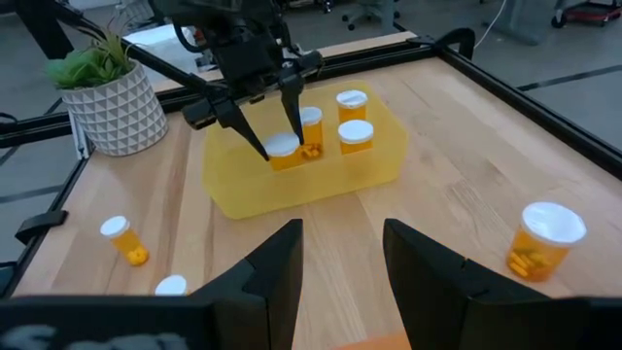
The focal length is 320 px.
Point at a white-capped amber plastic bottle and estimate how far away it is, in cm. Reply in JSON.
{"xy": [282, 146], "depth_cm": 38.8}
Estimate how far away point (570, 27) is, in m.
2.80
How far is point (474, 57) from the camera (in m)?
2.59
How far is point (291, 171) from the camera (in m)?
0.36
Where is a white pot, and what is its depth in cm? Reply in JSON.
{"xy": [115, 108], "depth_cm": 48.9}
